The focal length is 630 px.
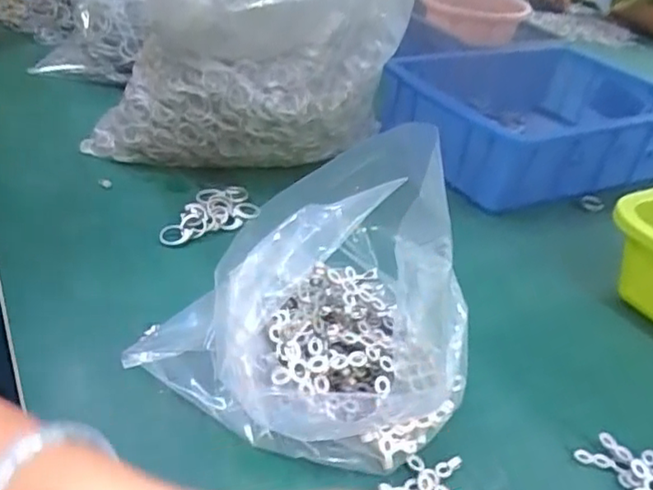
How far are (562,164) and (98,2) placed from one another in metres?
0.517

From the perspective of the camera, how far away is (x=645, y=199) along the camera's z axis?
51.1 centimetres

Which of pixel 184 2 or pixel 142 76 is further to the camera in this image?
pixel 142 76

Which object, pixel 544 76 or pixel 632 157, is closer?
pixel 632 157

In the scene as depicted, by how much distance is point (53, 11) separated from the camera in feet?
2.548

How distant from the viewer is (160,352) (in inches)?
15.17

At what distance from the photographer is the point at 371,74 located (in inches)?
21.70

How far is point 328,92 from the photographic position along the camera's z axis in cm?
53.7

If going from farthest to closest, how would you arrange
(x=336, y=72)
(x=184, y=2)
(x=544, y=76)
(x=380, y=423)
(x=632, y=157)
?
(x=544, y=76)
(x=632, y=157)
(x=336, y=72)
(x=184, y=2)
(x=380, y=423)

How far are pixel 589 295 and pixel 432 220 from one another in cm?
25.4

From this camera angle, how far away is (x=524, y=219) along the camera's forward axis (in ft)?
2.027

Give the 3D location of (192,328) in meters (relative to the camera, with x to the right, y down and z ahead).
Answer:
(-0.083, 0.052, 0.386)

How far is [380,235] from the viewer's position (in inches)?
16.33

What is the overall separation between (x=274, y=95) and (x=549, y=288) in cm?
27.1

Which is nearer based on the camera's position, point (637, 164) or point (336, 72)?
point (336, 72)

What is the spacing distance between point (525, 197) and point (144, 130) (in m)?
0.362

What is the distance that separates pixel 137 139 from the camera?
552 millimetres

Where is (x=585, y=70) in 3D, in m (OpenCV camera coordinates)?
(0.320, -0.219, 0.832)

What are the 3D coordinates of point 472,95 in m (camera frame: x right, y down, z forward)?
(0.176, -0.184, 0.800)

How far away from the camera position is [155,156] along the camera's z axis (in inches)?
22.32

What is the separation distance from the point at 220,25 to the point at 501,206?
30.3cm

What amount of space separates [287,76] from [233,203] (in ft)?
0.379

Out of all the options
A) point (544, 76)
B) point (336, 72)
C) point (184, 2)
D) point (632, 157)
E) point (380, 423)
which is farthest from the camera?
point (544, 76)
